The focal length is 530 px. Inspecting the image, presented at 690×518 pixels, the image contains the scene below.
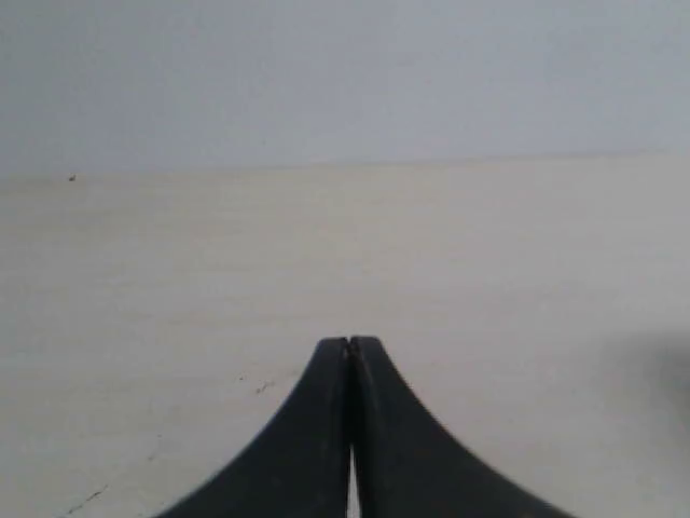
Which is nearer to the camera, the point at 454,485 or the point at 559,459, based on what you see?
the point at 454,485

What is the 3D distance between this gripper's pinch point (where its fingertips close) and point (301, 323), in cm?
30.9

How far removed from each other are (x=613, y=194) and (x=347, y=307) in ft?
1.242

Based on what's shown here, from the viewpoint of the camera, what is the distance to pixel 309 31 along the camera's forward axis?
0.581 meters

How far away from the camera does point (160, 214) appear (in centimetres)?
57.3

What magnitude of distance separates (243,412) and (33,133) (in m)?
0.463

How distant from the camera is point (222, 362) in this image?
1.268ft

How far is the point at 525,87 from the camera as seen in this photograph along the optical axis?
63.9 centimetres

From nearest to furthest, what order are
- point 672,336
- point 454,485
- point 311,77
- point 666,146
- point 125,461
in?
point 454,485
point 125,461
point 672,336
point 311,77
point 666,146

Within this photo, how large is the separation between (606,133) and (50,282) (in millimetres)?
652

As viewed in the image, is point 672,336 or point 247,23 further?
point 247,23

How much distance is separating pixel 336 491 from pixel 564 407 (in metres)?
0.338

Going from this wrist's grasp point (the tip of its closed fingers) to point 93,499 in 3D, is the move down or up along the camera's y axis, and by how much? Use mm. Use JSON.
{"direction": "down", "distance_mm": 114}

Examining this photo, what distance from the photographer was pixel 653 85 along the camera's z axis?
0.653m

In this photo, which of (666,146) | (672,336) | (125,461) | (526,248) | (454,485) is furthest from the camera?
(666,146)

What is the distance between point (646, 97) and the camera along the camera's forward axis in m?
0.661

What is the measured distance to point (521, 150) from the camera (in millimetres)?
688

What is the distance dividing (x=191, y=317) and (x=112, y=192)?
26.4 centimetres

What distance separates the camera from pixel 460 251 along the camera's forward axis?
51.9 cm

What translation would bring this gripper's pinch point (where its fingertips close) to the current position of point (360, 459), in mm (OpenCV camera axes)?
(1, 7, -27)

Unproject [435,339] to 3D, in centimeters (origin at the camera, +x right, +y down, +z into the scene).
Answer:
(7.1, 8.0, 41.0)

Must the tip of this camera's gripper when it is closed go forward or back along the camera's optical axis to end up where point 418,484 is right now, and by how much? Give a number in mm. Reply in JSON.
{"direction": "back", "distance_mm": 55}

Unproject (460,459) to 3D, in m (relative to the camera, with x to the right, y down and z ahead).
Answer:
(0.016, 0.030, 0.071)

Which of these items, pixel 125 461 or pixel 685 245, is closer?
pixel 125 461

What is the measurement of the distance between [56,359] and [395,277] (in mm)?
275

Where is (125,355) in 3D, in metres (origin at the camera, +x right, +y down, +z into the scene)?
(-0.159, 0.088, 0.391)

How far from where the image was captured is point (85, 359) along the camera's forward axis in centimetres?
38.7
